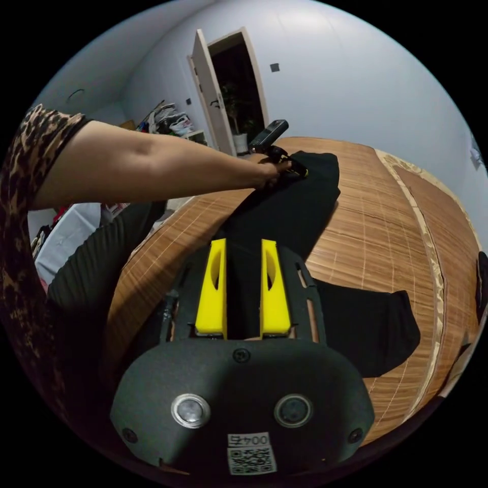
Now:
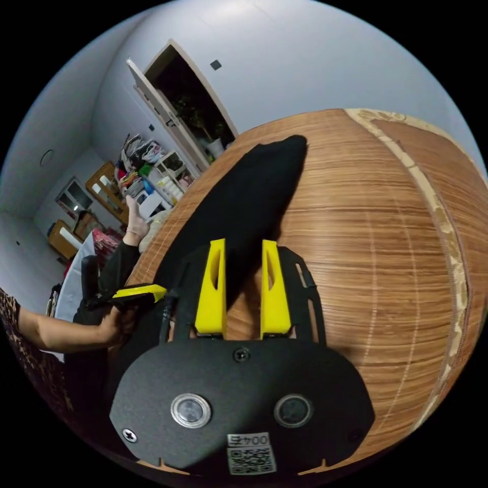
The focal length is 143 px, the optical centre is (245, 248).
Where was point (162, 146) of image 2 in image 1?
[193, 122]
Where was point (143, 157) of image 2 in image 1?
[171, 126]
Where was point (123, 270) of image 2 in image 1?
[144, 220]
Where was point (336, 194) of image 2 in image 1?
[366, 207]
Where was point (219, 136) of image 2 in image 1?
[246, 132]
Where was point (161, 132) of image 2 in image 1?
[196, 109]
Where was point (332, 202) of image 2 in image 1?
[364, 210]
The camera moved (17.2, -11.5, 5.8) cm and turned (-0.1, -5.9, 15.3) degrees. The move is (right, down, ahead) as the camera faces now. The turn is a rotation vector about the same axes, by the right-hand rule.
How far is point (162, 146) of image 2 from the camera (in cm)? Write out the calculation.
Same point in image 1: (193, 122)
Lens distortion: too large to triangulate
Estimated depth ≈ 189.5 cm
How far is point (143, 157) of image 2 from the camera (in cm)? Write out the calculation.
Same point in image 1: (171, 126)
Lens distortion: too large to triangulate
Estimated depth ≈ 174.1 cm
